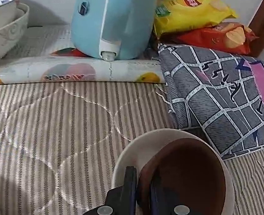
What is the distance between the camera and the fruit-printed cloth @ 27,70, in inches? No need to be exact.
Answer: 10 in.
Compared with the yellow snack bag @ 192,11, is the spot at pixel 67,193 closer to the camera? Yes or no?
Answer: Yes.
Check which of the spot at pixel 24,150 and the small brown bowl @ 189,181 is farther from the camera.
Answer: The spot at pixel 24,150.
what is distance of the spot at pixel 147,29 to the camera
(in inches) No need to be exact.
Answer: 12 in.
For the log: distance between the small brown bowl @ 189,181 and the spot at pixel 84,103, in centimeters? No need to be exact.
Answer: 19 cm.
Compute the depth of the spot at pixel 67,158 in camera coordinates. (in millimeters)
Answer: 213 mm.
